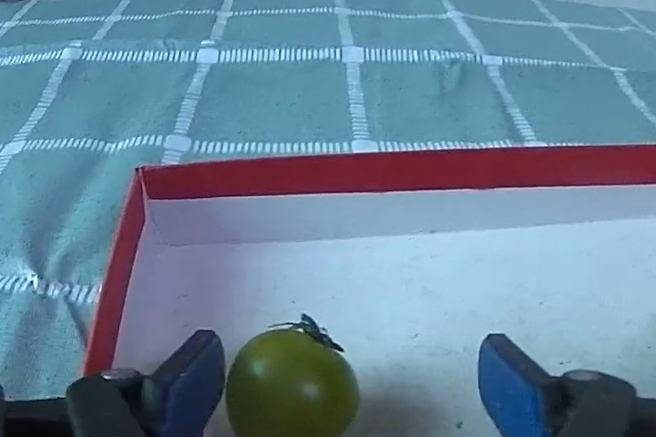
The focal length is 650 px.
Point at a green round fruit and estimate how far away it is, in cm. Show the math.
Position in the image: (290, 384)
Edge pixels: (229, 417), (350, 367)
Span in the image = √((350 - 229)² + (417 - 367)²) = 131 px
Physical span ≈ 3.2 cm
Distance = focal length · physical span / span in the image = 650 · 3.2 / 131 = 15.9 cm
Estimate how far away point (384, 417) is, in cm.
17.8
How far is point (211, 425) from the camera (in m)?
0.171
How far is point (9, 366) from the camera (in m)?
0.183
